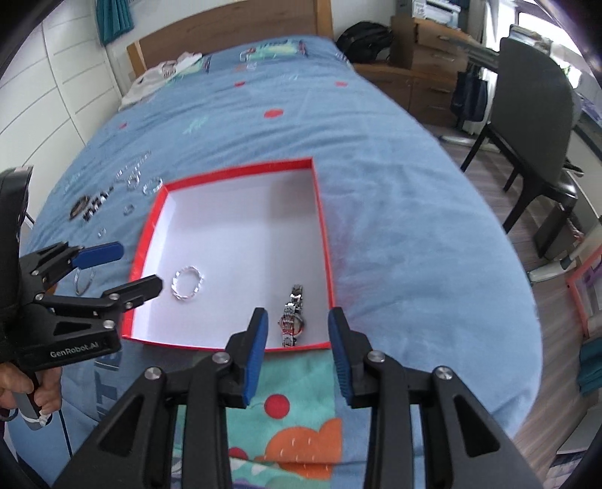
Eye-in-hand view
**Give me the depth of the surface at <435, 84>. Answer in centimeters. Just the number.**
106.0

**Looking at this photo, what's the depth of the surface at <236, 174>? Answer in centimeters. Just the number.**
27.0

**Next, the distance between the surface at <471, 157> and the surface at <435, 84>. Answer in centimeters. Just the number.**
79.0

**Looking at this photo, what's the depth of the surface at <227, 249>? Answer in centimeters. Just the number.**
25.0

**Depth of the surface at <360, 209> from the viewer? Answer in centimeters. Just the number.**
25.2

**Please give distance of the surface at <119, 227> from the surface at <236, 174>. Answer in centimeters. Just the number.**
22.0

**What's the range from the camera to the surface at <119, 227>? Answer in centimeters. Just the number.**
29.1

